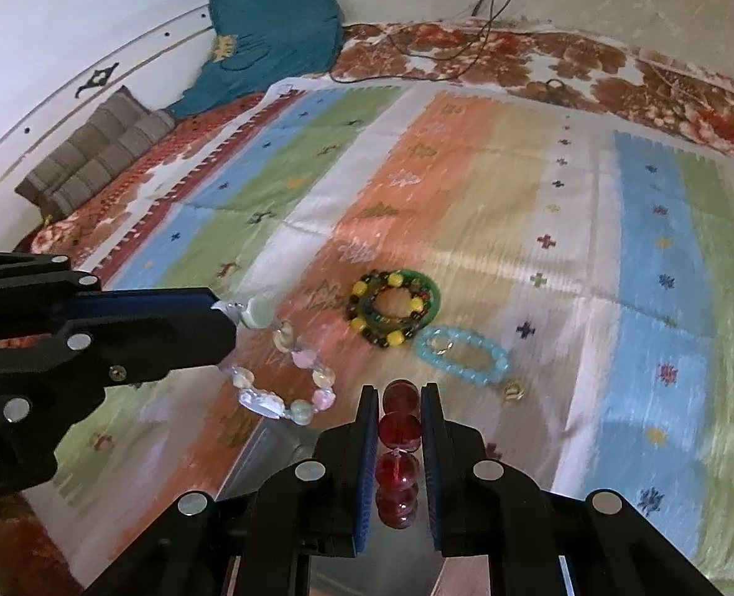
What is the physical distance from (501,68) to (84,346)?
2.710 feet

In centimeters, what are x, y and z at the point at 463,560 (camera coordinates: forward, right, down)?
(20.6, 6.0, 17.6)

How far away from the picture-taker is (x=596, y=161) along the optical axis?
44.2 cm

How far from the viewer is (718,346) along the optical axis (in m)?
0.251

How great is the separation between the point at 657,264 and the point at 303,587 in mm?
429

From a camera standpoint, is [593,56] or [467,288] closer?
[467,288]

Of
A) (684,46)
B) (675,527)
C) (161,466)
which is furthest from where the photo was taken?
(684,46)

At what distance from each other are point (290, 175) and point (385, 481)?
0.481 m

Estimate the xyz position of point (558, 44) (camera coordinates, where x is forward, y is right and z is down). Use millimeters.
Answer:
(642, 413, -580)

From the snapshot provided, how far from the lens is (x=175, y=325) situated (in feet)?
0.317

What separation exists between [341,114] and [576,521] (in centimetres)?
67.2

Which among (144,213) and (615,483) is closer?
(615,483)

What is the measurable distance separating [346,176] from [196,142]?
0.409m

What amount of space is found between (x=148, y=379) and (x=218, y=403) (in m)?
0.241

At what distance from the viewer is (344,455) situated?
86mm

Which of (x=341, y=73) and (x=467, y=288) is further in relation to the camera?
(x=341, y=73)

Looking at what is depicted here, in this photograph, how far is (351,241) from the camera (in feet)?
1.367

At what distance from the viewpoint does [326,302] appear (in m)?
0.370

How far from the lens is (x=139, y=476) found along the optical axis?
27.2 cm

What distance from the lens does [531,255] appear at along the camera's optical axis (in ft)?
1.168

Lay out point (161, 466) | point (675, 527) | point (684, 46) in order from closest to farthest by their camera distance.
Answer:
point (675, 527) < point (161, 466) < point (684, 46)

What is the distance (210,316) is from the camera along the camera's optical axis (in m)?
0.105

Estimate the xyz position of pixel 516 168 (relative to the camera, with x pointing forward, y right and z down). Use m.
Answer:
(0.449, 0.190, -0.169)
